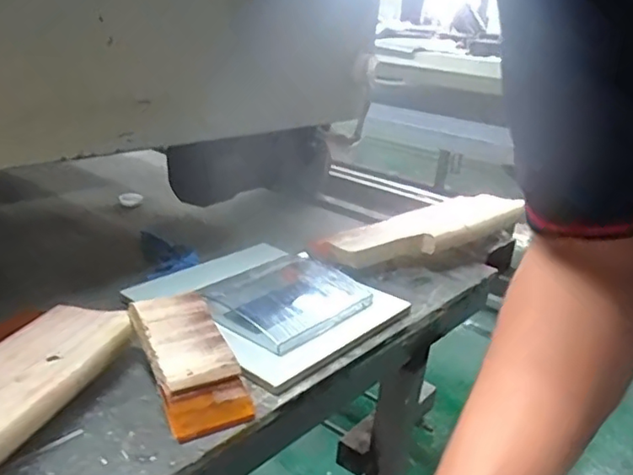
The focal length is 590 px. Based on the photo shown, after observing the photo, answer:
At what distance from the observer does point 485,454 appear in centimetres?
28.0

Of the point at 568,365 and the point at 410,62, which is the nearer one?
the point at 568,365

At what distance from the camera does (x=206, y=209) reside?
0.793 m

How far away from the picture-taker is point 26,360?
15.93 inches

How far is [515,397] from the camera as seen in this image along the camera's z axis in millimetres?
297

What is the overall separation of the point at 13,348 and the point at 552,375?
0.363m

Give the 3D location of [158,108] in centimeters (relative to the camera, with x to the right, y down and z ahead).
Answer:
(-14.6, -11.8, 54.5)

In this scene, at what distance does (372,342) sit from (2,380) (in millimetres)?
298

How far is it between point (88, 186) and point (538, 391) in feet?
2.407

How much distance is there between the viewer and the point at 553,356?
0.308 m

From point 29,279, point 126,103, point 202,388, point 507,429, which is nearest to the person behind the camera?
point 507,429

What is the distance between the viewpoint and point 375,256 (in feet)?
2.185

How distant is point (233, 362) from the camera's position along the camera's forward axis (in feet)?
1.416

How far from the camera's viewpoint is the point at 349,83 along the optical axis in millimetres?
768

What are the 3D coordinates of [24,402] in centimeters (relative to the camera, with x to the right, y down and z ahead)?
(-18.3, 10.4, 35.6)

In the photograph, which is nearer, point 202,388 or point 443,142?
point 202,388

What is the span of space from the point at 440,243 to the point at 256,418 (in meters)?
0.345

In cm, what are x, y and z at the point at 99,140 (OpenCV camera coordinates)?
(-18.9, -8.4, 51.0)

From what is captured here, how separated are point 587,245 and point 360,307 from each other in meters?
0.261

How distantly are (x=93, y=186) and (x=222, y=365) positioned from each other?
1.757ft

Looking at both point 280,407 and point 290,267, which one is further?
point 290,267

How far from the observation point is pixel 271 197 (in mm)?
867

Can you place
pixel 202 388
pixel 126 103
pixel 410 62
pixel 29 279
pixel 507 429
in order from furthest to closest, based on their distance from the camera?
pixel 410 62
pixel 29 279
pixel 126 103
pixel 202 388
pixel 507 429
